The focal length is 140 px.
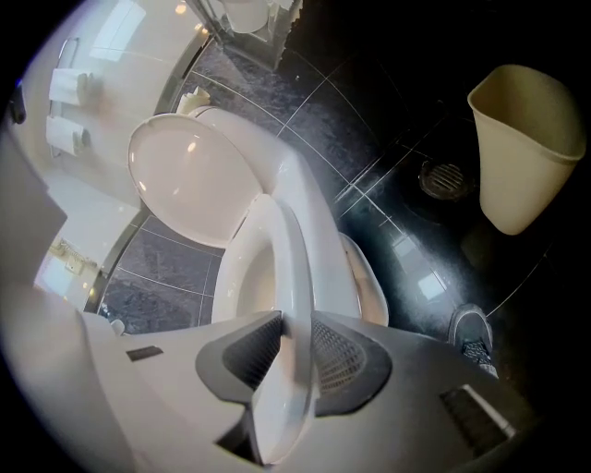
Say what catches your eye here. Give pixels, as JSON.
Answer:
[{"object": "white oval plastic toilet seat", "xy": [287, 269]}, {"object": "beige plastic waste bin", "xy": [526, 149]}, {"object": "dark glossy tiled floor", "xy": [406, 84]}]

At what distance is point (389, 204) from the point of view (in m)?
0.466

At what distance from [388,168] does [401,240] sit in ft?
1.108

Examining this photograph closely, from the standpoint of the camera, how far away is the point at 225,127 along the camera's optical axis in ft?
0.779

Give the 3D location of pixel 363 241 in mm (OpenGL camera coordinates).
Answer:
(262, -3, -513)

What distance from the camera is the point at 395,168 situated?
18.72 inches

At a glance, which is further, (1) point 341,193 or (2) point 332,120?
(1) point 341,193

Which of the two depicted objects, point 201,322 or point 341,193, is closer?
point 201,322

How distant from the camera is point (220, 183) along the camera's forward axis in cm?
30.5

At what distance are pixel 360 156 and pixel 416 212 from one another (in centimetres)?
35.4

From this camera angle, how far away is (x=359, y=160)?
559 mm

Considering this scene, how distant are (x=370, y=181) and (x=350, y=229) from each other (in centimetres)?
24.7

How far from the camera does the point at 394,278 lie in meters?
0.378

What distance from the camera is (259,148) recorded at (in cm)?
29.9

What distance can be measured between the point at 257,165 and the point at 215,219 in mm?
198

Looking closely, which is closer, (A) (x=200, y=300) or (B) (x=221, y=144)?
(B) (x=221, y=144)

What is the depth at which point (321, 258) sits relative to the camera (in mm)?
138

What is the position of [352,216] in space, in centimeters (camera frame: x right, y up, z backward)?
(24.9, 10.8, -59.0)
